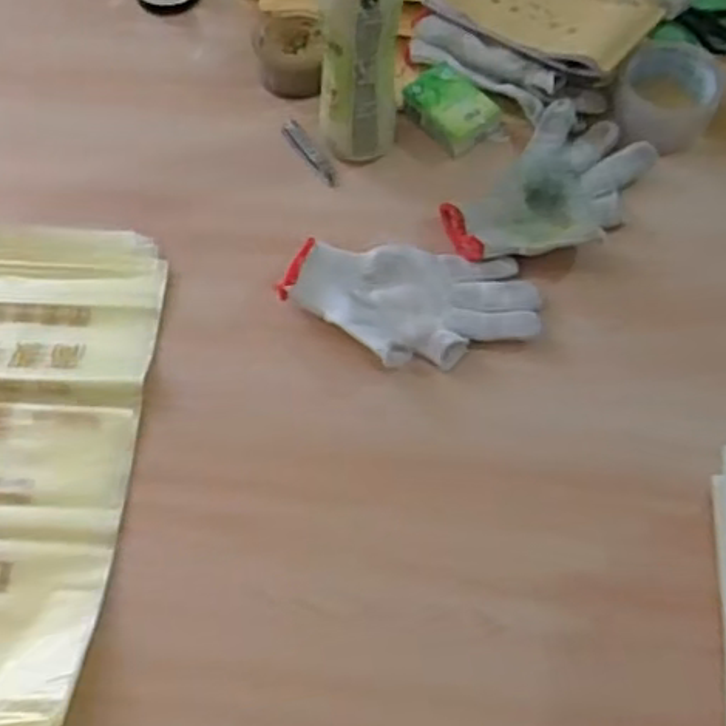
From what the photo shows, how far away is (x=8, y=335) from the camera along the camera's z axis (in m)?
0.661

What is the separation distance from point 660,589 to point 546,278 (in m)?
0.248

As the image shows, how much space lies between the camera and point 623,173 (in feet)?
2.395

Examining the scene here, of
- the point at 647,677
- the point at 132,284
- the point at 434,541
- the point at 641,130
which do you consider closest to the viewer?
the point at 647,677

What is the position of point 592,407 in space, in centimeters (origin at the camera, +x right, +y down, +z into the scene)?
(16.7, 3.2, 64.8)

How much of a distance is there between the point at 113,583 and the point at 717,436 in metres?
0.420

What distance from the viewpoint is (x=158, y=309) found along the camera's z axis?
2.222 feet

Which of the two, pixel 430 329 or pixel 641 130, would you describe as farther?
pixel 641 130

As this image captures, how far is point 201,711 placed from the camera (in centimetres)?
56.4

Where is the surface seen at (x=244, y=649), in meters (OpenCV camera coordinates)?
(-0.078, 0.190, 0.583)

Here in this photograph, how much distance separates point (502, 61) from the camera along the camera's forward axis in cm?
77.0

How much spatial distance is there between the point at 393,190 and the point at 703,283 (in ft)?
0.828

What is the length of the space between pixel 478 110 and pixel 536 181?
83 millimetres

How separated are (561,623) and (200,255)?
0.385 m

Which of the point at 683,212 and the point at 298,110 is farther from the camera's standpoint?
the point at 298,110

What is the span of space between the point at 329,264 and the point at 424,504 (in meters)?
0.195

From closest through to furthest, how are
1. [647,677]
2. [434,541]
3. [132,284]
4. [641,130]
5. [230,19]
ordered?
[647,677], [434,541], [132,284], [641,130], [230,19]

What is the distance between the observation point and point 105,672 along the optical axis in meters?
0.560

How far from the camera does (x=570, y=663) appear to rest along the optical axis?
1.849ft

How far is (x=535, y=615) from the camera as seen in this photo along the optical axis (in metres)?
0.584

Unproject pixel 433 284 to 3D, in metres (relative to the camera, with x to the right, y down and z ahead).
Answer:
(0.054, -0.060, 0.683)

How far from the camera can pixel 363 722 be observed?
1.853 ft

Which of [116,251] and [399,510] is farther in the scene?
[116,251]
